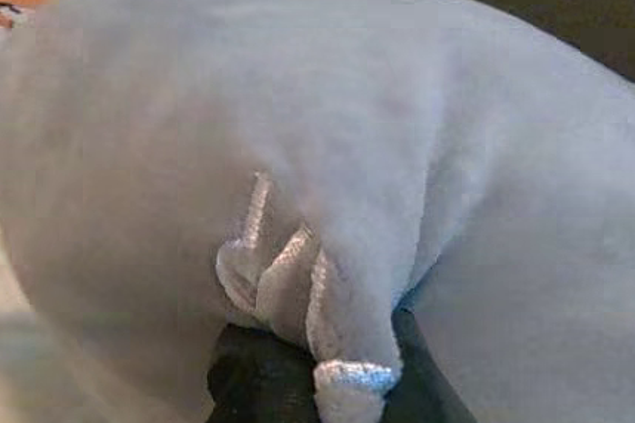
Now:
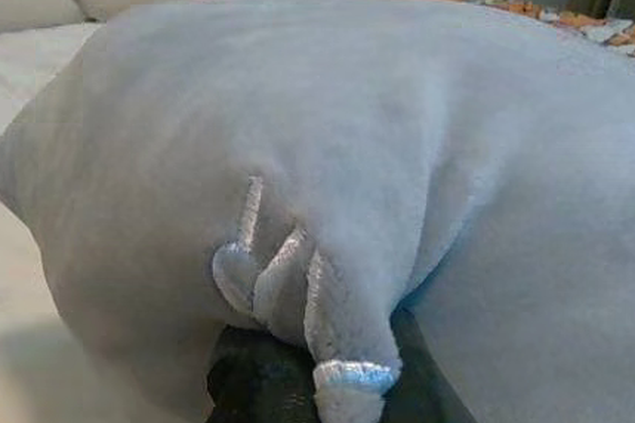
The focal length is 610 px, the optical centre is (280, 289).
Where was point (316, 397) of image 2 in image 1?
on the gripper
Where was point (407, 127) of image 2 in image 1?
moved
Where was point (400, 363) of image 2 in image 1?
on the gripper
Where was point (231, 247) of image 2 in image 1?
moved
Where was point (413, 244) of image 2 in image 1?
moved
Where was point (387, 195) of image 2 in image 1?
moved
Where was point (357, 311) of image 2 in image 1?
moved
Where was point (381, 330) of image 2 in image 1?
moved
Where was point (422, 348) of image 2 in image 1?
on the gripper
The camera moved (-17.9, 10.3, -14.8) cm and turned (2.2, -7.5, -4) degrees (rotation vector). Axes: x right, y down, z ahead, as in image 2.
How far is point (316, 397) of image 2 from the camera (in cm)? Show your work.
Match in image 1: it moves with the camera, so can't triangulate
Estimated depth ≈ 6.7 cm
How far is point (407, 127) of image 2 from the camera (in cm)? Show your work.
Match in image 1: it moved, so can't triangulate
Estimated depth ≈ 10.2 cm
